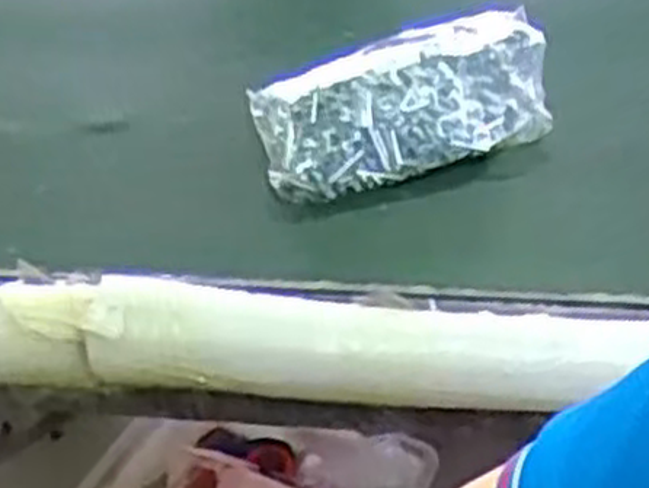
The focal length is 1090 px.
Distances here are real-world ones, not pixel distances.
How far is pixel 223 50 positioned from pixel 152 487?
0.766m

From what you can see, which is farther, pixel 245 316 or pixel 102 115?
pixel 102 115

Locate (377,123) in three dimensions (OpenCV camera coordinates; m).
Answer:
(0.047, -0.106, 0.953)

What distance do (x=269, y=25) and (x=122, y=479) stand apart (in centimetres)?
77.6

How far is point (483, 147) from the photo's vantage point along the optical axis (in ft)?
3.245

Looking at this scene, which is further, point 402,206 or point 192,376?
point 402,206

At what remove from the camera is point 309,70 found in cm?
102.3

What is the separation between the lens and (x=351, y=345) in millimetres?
787

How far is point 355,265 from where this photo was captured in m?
0.880

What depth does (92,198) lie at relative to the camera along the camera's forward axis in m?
1.017

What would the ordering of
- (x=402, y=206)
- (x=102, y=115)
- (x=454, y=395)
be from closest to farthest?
(x=454, y=395) < (x=402, y=206) < (x=102, y=115)

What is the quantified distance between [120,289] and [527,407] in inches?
12.58

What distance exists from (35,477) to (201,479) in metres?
0.383

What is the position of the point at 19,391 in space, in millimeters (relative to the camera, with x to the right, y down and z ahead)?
(-243, 118, 887)

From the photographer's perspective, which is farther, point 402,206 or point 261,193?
point 261,193

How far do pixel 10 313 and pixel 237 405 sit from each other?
18.5 centimetres

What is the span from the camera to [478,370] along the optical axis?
0.770 metres

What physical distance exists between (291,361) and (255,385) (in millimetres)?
36

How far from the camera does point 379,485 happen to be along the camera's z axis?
1.779m

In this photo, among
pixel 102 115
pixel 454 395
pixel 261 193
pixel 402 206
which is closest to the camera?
pixel 454 395

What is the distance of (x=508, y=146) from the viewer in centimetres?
99.7

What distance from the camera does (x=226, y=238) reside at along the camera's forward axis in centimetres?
103.8

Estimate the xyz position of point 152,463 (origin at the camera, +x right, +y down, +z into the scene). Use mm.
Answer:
(-273, 349, 1747)
